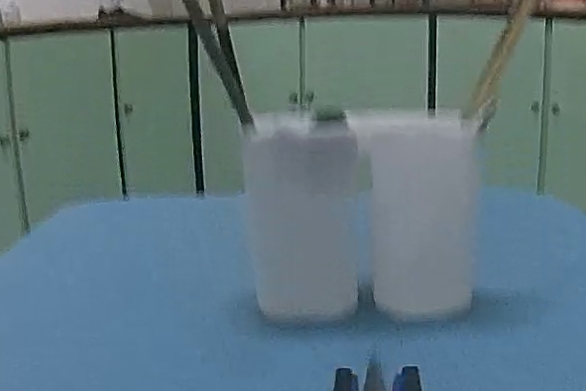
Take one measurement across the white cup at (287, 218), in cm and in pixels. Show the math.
True size: about 6.5 cm
Endpoints: (246, 218), (352, 218)
Size in the image = 352 - 246 = 106 px
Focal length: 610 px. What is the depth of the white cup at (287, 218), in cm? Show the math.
Distance = focal length * true size / size in the image = 610 * 6.5 / 106 = 37.4 cm
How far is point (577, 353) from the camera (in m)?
0.339
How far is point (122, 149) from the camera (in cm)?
189.1
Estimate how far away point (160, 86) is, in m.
2.037
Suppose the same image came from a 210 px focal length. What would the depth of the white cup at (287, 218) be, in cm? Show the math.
Distance = focal length * true size / size in the image = 210 * 6.5 / 106 = 12.9 cm
